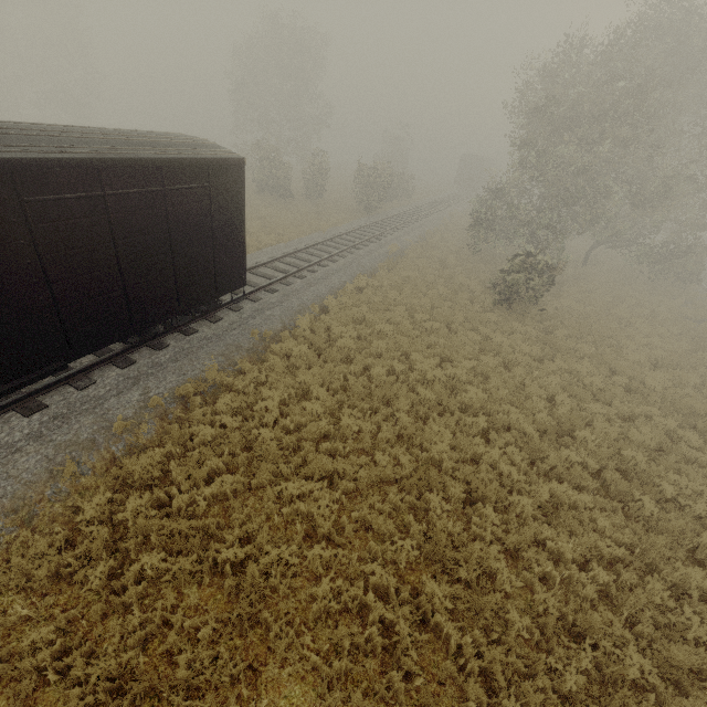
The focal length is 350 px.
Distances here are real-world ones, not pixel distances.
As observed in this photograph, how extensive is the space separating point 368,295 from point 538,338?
7.32m

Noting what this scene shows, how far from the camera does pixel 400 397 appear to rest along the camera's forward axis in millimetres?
10172

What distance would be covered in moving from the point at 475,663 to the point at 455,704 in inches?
23.1

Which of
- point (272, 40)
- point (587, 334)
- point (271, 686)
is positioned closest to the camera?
point (271, 686)

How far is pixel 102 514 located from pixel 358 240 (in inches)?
760

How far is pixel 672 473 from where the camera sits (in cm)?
886

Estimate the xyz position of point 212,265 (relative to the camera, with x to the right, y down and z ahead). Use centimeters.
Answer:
(-389, -242, 976)

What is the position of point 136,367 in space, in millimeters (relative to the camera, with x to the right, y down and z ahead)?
(-5536, 352, 9016)

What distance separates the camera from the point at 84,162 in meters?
6.11

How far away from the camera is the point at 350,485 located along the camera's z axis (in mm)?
7492

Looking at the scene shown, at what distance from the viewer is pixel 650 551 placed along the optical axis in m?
7.20

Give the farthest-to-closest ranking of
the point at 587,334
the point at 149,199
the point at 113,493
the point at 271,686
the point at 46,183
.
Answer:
the point at 587,334 > the point at 149,199 > the point at 113,493 > the point at 46,183 > the point at 271,686

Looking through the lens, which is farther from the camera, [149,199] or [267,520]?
[149,199]

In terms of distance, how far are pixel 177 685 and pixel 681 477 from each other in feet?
39.1

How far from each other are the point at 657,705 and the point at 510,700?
2.60 metres

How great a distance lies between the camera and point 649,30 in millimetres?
18016

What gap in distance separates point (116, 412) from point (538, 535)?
9246 mm

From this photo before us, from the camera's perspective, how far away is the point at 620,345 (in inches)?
618

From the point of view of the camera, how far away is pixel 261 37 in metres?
33.4

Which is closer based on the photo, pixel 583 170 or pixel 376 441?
pixel 376 441

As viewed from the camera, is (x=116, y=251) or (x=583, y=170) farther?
(x=583, y=170)

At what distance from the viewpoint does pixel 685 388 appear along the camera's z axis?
13445mm
